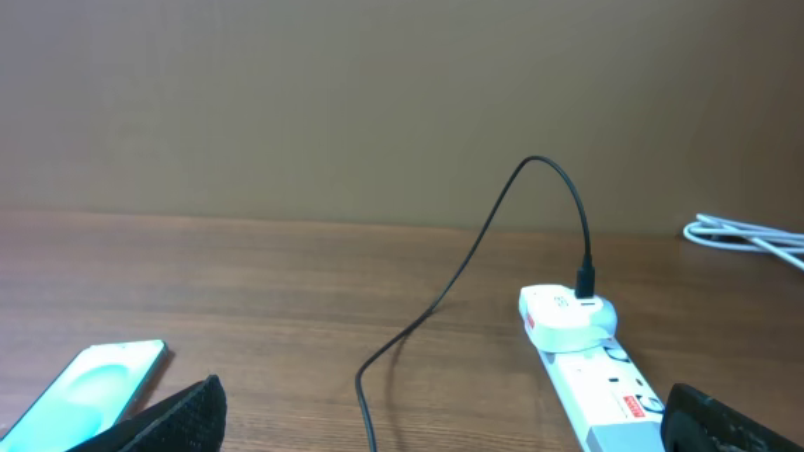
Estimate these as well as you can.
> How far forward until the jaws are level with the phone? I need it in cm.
17.2 cm
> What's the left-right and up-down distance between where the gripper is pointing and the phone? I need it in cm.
26.3 cm to the left, 17.4 cm down
